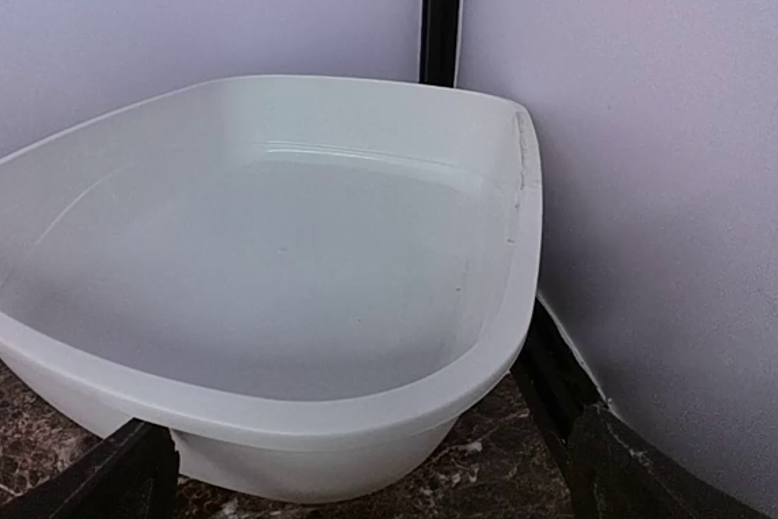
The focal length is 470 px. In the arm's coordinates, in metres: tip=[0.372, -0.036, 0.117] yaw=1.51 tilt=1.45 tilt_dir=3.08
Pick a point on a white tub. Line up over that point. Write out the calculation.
White tub: at (262, 272)
Where the gripper would land: (372, 441)
Offset right in the image ≈ -0.072 m
Offset up in the image ≈ 0.179 m
Image right, in the arm's axes = (cos(yaw), sin(yaw)) = (cos(1.51), sin(1.51)) = (0.061, 0.998)
Image up, in the arm's axes = (-sin(yaw), cos(yaw)) = (-0.998, 0.061)
Move = offset right × image right + offset up × image up = -0.072 × (0.061, 0.998) + 0.179 × (-0.998, 0.061) = (-0.183, -0.061) m
Goal = tip + move = (0.372, -0.036) + (-0.183, -0.061) = (0.189, -0.097) m
Length of the move = √((-0.183)² + (-0.061)²) = 0.193 m
Lined up to begin with (within 0.02 m)? 0.193 ≥ 0.02, so no
